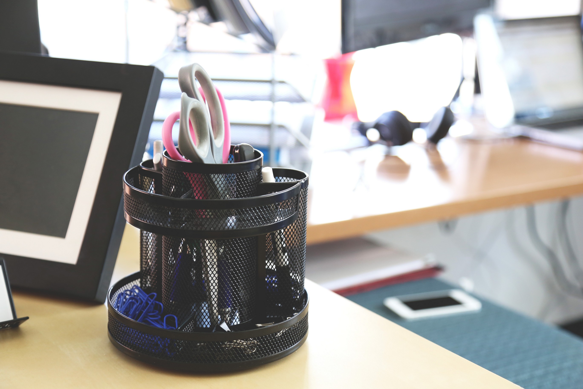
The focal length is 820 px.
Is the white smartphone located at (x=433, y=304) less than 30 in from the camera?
No

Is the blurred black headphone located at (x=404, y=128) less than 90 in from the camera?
Yes

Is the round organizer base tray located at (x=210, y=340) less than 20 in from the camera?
No

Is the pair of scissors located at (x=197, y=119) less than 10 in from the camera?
No

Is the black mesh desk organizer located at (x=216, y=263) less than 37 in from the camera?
Yes

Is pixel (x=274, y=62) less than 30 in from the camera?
No

